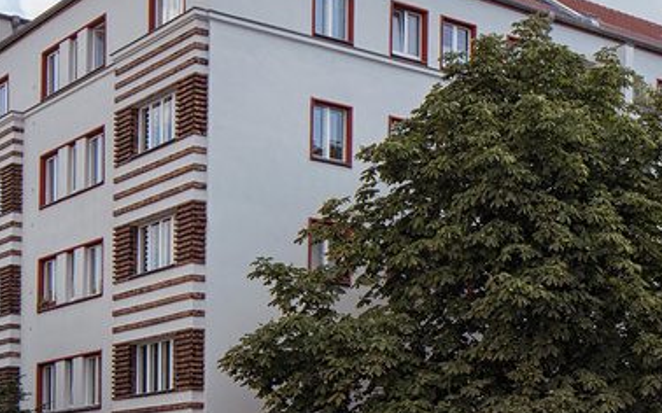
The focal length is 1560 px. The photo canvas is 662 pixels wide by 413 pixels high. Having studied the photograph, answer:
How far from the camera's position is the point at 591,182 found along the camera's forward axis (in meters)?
31.2

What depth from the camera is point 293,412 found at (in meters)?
31.7

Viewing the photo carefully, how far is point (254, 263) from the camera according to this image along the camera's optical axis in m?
34.6

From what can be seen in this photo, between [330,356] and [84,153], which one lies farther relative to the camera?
[84,153]

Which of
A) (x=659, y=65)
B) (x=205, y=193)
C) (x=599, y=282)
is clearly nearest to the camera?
(x=599, y=282)

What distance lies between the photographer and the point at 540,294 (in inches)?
1144

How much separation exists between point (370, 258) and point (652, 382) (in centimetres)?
629

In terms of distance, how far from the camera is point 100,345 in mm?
39215

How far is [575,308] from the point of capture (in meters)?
30.1

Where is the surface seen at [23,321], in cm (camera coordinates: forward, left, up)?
(4329, 858, -320)

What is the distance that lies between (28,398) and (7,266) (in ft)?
12.8

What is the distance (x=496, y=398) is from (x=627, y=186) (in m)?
5.20

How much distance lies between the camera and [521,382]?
29.9 m

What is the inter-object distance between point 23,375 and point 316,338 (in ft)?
47.8

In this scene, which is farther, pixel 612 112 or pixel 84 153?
pixel 84 153

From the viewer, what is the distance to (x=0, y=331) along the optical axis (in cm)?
4371

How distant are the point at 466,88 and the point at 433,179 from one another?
2.16 meters

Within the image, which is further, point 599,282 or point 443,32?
point 443,32

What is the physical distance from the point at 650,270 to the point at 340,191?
902 cm

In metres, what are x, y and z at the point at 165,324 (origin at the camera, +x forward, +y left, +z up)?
(35.84, 3.81, -2.72)

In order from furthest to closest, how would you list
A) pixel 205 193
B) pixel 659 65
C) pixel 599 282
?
pixel 659 65, pixel 205 193, pixel 599 282

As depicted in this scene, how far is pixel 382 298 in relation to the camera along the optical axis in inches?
1327

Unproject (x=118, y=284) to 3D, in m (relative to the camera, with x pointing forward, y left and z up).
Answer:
(38.16, 5.22, -1.91)
